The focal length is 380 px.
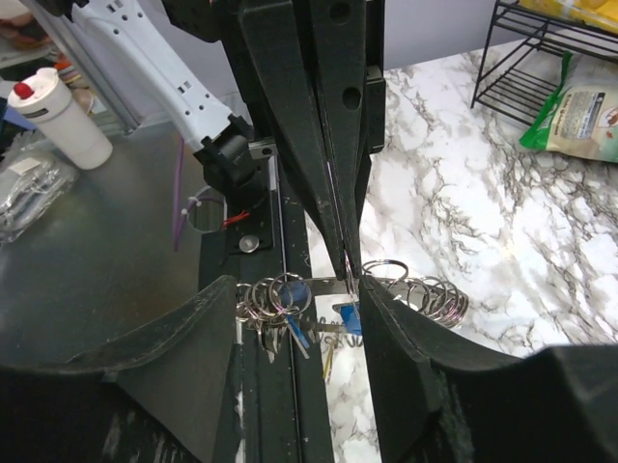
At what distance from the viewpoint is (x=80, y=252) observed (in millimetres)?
618

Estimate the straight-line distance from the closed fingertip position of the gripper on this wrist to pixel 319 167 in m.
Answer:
0.05

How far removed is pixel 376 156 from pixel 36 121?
0.56 m

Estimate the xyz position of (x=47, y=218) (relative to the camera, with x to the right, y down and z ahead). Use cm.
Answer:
(-47.6, -2.7, 67.6)

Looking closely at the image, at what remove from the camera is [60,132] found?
64.8 cm

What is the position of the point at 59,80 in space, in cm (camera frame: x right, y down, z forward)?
(-41.6, -25.3, 61.9)

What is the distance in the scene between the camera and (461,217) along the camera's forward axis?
1.715 feet

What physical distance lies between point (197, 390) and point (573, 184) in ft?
1.91

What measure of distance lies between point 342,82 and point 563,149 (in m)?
0.48

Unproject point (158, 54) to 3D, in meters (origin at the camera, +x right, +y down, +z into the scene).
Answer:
(-0.178, -0.209, 0.437)

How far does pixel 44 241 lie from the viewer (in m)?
0.65

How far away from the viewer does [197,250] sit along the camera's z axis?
0.58 m

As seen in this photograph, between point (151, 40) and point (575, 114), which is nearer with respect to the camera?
point (151, 40)

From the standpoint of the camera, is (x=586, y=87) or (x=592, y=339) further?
(x=586, y=87)

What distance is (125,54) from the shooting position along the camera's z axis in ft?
1.40

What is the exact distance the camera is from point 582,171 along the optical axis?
1.723 ft

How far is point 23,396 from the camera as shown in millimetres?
44

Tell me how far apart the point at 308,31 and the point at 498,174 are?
18.99 inches

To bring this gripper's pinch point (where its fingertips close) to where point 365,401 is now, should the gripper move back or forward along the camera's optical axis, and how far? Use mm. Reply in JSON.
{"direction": "forward", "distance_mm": 271}

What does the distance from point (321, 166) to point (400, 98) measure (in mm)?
573

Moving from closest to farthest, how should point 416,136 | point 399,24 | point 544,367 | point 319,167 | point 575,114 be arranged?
1. point 544,367
2. point 319,167
3. point 575,114
4. point 416,136
5. point 399,24

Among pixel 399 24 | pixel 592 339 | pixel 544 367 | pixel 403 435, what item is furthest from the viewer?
pixel 399 24

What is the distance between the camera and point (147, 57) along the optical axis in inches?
16.94

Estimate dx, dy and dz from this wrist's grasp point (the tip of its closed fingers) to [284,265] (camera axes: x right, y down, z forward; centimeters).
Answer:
(-3.2, 2.6, 38.5)

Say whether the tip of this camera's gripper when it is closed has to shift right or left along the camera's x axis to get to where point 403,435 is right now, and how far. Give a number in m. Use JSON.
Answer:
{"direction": "right", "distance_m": 0.025}

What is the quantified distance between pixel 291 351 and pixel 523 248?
1.058 ft

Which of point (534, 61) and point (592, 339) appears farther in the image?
point (534, 61)
